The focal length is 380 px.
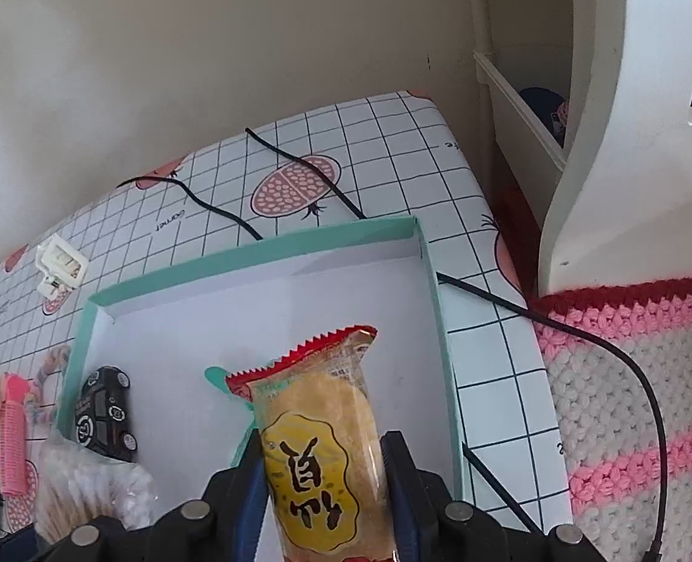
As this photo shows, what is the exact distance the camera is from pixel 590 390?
0.151 meters

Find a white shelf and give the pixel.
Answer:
(639,96)

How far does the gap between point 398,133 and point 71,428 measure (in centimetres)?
31.9

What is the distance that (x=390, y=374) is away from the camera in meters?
0.170

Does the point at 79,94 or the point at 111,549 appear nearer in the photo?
the point at 111,549

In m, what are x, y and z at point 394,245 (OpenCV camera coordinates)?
(0.025, -0.019, 0.198)

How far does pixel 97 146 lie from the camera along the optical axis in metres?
0.396

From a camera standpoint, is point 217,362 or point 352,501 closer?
point 352,501

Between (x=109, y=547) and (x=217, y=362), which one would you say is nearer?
(x=109, y=547)

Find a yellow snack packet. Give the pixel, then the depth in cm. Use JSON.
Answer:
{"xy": [325, 480], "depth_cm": 8.6}

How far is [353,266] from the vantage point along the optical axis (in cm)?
20.9

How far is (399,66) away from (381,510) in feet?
1.366

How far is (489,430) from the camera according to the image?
0.150 metres

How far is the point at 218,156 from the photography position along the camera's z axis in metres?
0.331

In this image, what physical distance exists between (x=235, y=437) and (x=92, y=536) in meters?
0.123

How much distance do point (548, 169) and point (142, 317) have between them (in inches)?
12.19

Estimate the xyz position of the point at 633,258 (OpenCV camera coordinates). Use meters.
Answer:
(0.152, -0.019, 0.156)

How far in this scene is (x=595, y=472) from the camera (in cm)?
13.1

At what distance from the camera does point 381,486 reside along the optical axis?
86mm
